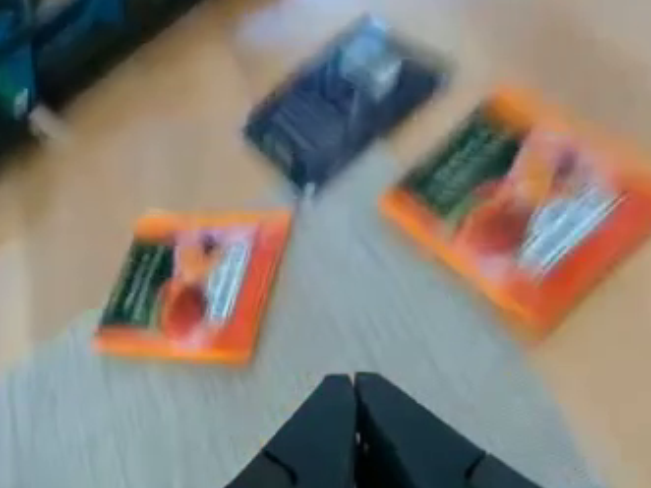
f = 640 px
How much further from the lens than the spot at 439,382 is the spot at 36,390?
Answer:
7.1 cm.
What distance separates the spot at 128,28 from the camera?
Answer:
35.2 cm.
Along the viewing direction, how far away is the spot at 152,455?
Answer:
22.1 cm.
What's the straight distance from the spot at 345,311 over to the spot at 492,178?
Answer:
6.6 cm.
Roughly how much farther back than the spot at 345,311 is the spot at 270,122?
Answer:
6.4 cm.
